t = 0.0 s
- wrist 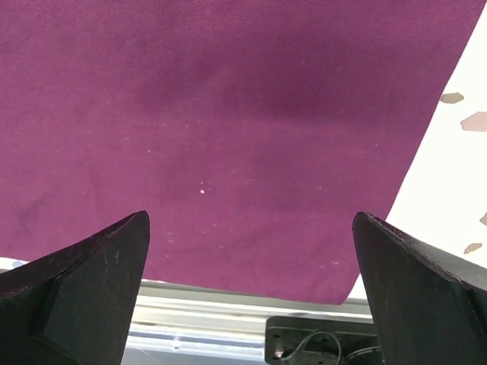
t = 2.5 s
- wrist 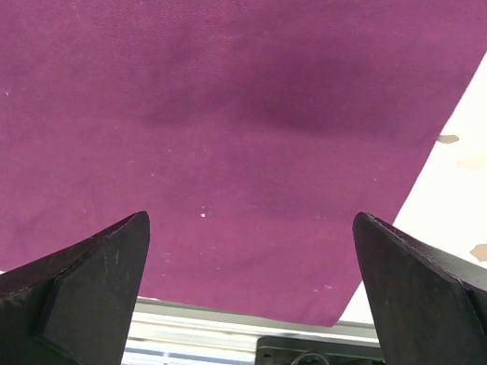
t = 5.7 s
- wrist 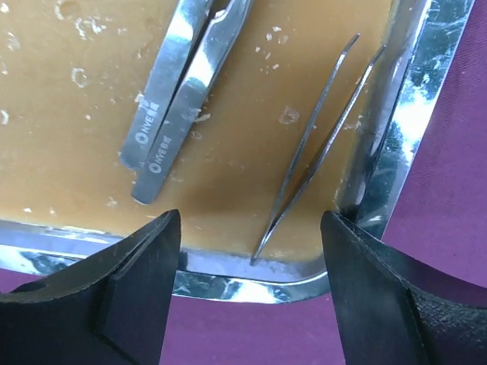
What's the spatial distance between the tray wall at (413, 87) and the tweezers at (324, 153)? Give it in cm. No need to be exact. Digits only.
4
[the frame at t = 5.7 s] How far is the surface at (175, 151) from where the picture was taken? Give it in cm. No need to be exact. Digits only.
14
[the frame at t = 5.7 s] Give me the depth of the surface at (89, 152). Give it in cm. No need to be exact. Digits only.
15
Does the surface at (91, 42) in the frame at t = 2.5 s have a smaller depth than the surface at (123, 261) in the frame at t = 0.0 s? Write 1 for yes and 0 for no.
0
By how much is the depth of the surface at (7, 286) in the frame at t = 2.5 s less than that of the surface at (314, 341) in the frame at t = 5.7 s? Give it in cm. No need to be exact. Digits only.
12
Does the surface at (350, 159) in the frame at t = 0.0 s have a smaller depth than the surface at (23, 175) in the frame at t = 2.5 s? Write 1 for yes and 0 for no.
1
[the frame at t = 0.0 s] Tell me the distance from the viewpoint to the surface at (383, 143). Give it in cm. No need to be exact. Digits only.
18
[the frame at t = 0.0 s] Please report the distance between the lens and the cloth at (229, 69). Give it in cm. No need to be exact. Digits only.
17
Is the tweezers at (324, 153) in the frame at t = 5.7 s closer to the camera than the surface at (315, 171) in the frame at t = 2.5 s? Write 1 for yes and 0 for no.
1
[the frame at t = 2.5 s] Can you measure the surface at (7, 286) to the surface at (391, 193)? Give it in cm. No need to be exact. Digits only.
18
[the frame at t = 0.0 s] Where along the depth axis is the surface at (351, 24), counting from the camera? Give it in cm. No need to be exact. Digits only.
15
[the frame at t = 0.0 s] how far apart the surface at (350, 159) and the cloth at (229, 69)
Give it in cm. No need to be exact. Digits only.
8
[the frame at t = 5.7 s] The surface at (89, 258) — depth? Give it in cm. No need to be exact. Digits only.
10
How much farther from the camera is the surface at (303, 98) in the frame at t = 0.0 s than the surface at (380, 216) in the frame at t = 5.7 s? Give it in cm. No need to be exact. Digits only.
3
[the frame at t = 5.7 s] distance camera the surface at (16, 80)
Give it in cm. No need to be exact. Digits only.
13
